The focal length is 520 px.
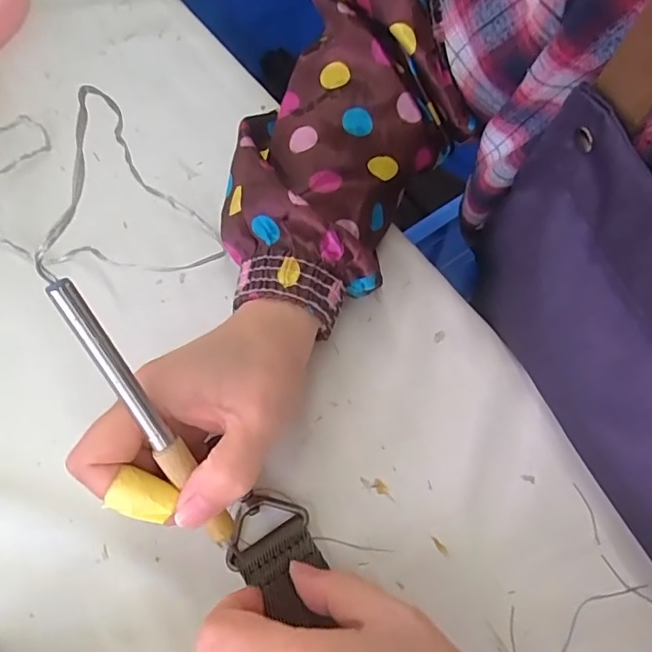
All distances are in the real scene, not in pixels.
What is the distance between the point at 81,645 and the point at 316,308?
0.186m

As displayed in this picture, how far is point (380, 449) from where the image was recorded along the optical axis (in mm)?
268

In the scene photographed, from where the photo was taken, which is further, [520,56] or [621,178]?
[520,56]

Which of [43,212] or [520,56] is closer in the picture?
[520,56]

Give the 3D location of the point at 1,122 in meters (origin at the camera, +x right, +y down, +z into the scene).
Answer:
(-0.248, -0.156, 0.396)

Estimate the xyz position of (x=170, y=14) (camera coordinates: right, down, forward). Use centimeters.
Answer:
(-13.5, -26.9, 44.8)

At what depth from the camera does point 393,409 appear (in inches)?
10.88

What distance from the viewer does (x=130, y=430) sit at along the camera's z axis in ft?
0.659

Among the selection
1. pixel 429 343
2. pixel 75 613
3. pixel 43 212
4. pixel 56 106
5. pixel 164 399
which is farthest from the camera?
pixel 56 106

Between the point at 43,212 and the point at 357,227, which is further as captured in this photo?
the point at 43,212

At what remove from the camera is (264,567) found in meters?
0.239

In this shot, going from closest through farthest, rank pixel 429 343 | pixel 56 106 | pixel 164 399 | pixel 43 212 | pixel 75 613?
pixel 164 399 → pixel 75 613 → pixel 429 343 → pixel 43 212 → pixel 56 106

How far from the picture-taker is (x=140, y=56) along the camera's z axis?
16.89 inches

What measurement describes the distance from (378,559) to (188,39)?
0.421 meters

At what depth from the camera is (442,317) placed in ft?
0.978

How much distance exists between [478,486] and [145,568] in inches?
6.49

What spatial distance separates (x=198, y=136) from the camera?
0.385 meters

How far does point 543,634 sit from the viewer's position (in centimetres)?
22.5

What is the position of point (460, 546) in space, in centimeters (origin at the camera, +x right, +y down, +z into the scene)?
(6.3, 10.4, 24.4)

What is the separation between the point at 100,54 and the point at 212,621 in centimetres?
43.6

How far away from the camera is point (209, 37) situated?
44.4 centimetres

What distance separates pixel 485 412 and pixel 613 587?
0.304ft

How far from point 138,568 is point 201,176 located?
249 mm
